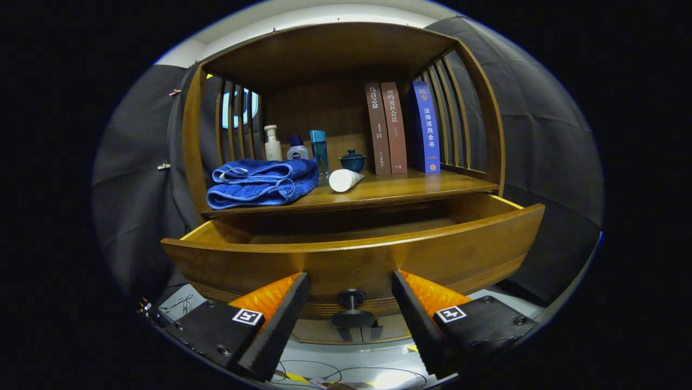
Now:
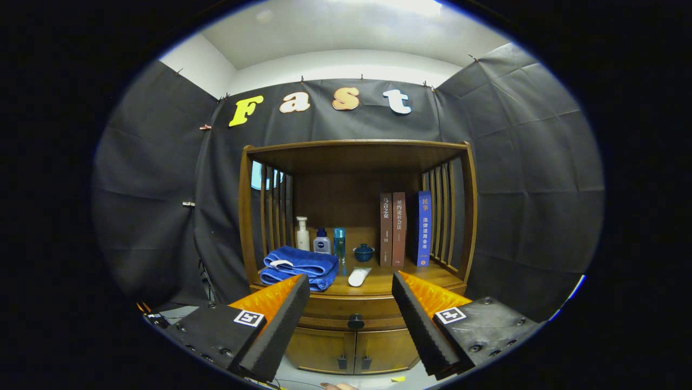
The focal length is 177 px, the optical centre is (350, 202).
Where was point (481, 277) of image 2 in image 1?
hidden
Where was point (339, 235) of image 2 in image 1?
[318, 138]
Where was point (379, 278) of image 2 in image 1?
[376, 183]
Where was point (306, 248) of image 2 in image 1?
[276, 160]
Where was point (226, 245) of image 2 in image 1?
hidden
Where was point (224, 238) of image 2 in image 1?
hidden
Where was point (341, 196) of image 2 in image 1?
[318, 104]
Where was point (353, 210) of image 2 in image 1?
[334, 118]
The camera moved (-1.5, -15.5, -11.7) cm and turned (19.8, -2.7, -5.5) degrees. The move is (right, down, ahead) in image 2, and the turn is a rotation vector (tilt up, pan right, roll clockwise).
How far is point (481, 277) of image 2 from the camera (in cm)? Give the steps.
Same point in image 1: hidden, so can't triangulate
Estimated depth ≈ 69.3 cm
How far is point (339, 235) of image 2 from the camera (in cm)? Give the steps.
Same point in image 1: (318, 138)
Lens distortion: too large to triangulate
Estimated depth ≈ 56.7 cm
